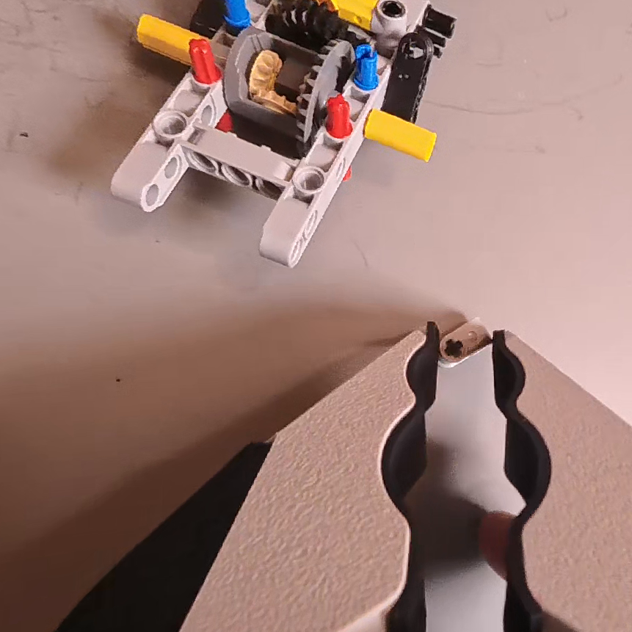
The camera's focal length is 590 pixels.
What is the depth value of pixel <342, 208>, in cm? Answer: 16.4 cm
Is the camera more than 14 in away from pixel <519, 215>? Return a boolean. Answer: false
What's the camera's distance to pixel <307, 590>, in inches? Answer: 2.8 in
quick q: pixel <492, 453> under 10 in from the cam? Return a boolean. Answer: true
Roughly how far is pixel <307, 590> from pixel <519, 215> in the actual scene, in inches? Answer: 5.0 in
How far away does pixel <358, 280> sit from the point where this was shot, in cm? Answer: 15.9 cm
